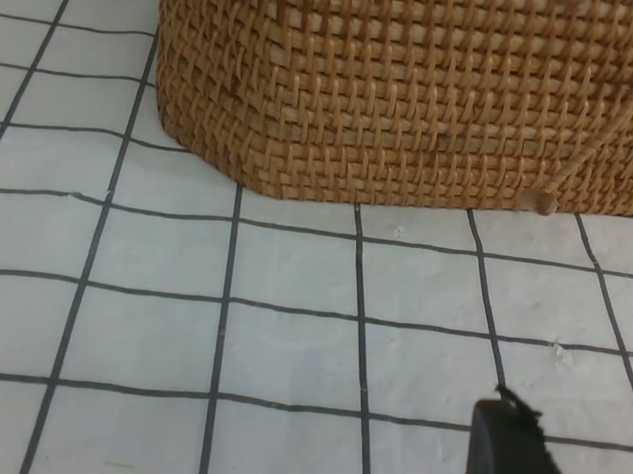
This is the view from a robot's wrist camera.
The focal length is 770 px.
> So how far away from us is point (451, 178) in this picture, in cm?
Approximately 31.1 centimetres.
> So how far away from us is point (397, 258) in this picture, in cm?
Approximately 29.8 centimetres.
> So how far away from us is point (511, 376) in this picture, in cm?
Approximately 26.7 centimetres.
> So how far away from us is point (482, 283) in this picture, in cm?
Approximately 29.7 centimetres.
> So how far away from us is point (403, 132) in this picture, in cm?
Approximately 29.2 centimetres.
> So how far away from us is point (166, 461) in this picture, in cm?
Approximately 22.1 centimetres.
